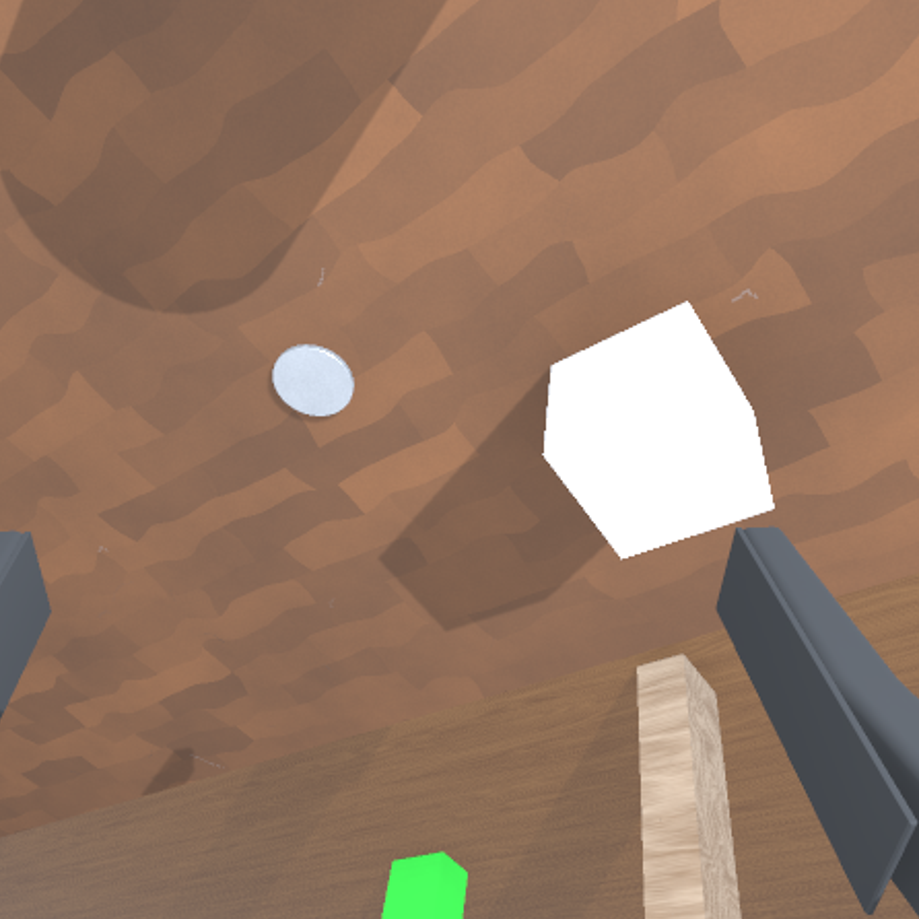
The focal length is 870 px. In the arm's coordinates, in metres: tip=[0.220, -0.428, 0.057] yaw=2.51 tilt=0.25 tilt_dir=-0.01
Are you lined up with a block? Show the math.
Block: at (656, 435)
Spot straight below the gripper: (486, 180)
Error right in the image: about 0.045 m
Error up in the image: about -0.041 m
Image right, in the arm's axes = (cos(yaw), sin(yaw)) = (cos(2.51), sin(2.51)) = (-0.807, 0.590)
Image up, in the arm's axes = (-sin(yaw), cos(yaw)) = (-0.590, -0.807)
Move = error right * image right + error up * image up = 0.045 * (-0.807, 0.590) + (-0.041) * (-0.590, -0.807) = (-0.012, 0.060) m
Target = tip + move = (0.220, -0.428) + (-0.012, 0.060) = (0.208, -0.368) m
Length of the move = sqrt((-0.012)^2 + 0.060^2) = 0.061 m
Lined up (within 0.02 m)? 0.061 >= 0.02, so no
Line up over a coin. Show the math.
Coin: at (314, 380)
Spot straight below the gripper: (486, 180)
Error right in the image: about -0.045 m
Error up in the image: about -0.062 m
Image right, in the arm's axes = (cos(yaw), sin(yaw)) = (cos(2.51), sin(2.51)) = (-0.807, 0.590)
Image up, in the arm's axes = (-sin(yaw), cos(yaw)) = (-0.590, -0.807)
Move = error right * image right + error up * image up = -0.045 * (-0.807, 0.590) + (-0.062) * (-0.590, -0.807) = (0.073, 0.023) m
Target = tip + move = (0.220, -0.428) + (0.073, 0.023) = (0.293, -0.405) m
Length of the move = sqrt(0.073^2 + 0.023^2) = 0.077 m
Already lined up (within 0.02 m)? 0.077 >= 0.02, so no
